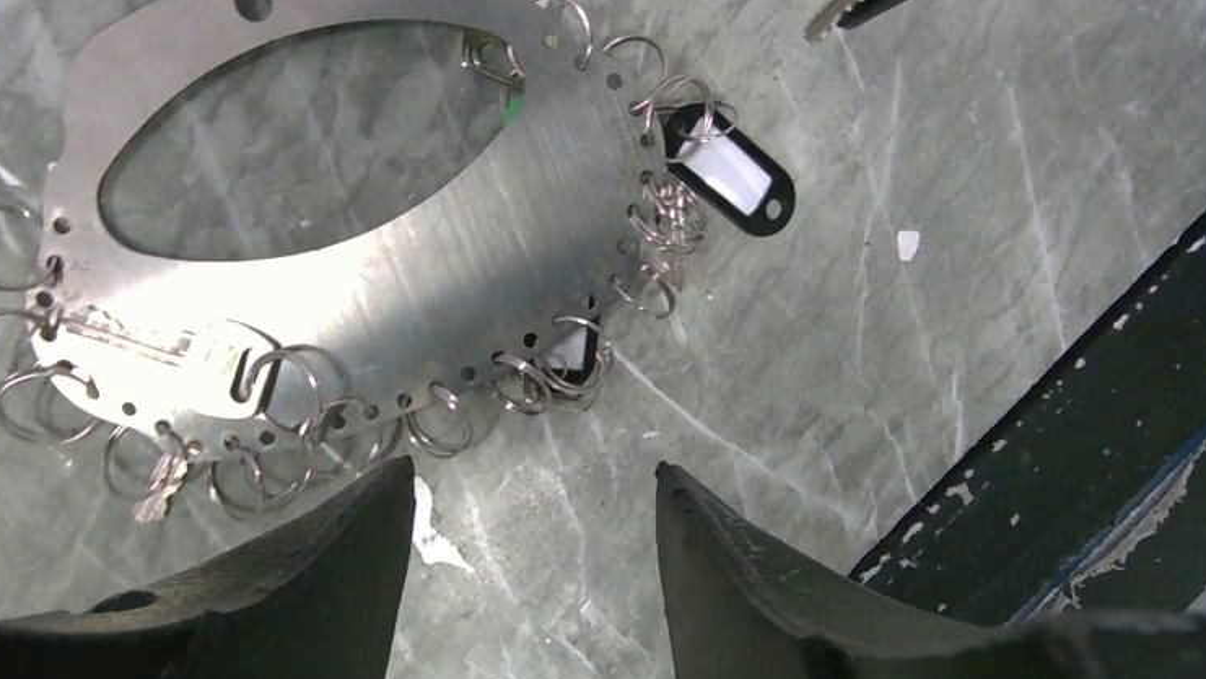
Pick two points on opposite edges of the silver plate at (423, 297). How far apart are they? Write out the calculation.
True span ~ 15.4 cm
Opposite edges: (44, 227), (630, 227)
Span in pixels = 630 - 44 = 586 px
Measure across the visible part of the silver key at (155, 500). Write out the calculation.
True span ~ 2.1 cm
Opposite edges: (143, 524), (178, 459)
Span in pixels = sqrt((178 - 143)**2 + (524 - 459)**2) = 74 px
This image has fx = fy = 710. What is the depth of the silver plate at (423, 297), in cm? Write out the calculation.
Distance from the camera = focal length * true span / span in pixels = 710 * 15.4 / 586 = 18.7 cm
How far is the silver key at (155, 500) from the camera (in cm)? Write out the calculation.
Distance from the camera = focal length * true span / span in pixels = 710 * 2.1 / 74 = 20.1 cm
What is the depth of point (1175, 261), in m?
0.245
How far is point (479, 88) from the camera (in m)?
0.193
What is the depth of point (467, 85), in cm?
19.2
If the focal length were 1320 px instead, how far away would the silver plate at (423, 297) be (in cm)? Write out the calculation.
Distance from the camera = focal length * true span / span in pixels = 1320 * 15.4 / 586 = 34.7 cm
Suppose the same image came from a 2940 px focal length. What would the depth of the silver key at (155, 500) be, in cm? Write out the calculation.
Distance from the camera = focal length * true span / span in pixels = 2940 * 2.1 / 74 = 83.4 cm
